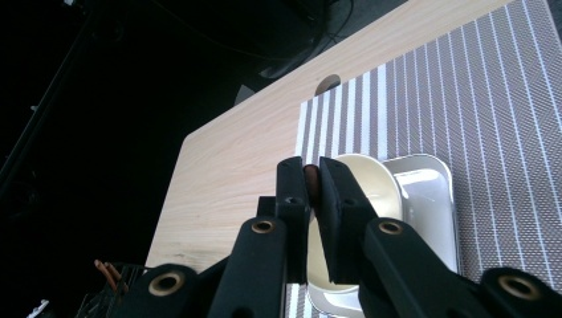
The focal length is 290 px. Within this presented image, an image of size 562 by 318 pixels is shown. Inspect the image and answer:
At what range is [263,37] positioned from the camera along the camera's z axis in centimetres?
161.7

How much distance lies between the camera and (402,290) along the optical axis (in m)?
0.050

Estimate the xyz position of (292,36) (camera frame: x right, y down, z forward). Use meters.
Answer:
(0.066, -0.696, 1.635)

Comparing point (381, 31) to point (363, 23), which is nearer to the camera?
point (381, 31)

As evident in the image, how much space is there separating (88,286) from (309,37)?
1.601 metres

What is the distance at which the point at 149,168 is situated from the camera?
4.431ft

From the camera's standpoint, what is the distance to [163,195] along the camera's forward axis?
1.383 meters

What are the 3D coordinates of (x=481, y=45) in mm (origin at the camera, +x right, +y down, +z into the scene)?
(201, -113, 286)

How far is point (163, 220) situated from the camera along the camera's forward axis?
74.3cm

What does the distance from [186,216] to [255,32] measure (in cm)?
125.6

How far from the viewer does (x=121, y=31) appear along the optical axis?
4.439 ft

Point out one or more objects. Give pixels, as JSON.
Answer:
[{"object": "bowl", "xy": [361, 174]}, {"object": "brown handle", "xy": [312, 183]}]

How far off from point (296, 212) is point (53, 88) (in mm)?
1388

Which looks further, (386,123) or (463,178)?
(386,123)

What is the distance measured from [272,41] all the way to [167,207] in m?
1.217

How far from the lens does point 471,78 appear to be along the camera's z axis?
0.921 ft

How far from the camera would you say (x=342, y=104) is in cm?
40.6

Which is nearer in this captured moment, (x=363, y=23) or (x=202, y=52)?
(x=363, y=23)
